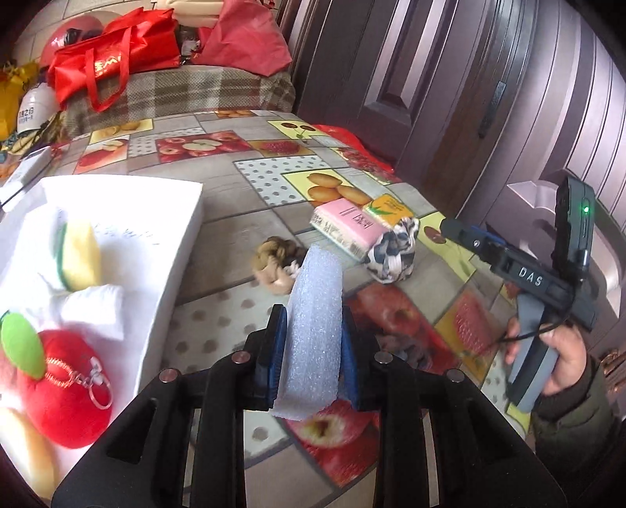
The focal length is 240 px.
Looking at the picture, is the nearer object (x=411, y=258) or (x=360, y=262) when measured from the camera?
(x=411, y=258)

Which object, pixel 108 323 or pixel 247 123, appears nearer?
pixel 108 323

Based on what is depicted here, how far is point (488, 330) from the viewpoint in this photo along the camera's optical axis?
0.211 metres

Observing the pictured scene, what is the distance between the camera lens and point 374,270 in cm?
20.5

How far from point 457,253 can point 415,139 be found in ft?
1.531

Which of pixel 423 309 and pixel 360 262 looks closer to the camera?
pixel 423 309

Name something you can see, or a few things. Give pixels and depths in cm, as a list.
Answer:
- foam (315,332): 9.7 cm
- box (183,242): 15.4 cm

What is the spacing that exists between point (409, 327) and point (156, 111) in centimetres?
75.5

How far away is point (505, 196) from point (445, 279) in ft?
1.352

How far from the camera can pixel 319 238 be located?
0.834 ft

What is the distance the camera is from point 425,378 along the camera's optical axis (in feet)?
0.223

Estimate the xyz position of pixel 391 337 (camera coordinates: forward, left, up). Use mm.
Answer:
(180, -67, -66)

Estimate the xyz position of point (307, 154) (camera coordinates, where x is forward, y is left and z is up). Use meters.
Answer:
(0.406, 0.004, 0.183)

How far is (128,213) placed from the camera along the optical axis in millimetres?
194

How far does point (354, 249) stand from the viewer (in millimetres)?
233

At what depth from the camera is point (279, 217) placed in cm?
26.2

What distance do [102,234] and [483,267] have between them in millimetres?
481

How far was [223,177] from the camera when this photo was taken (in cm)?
29.2
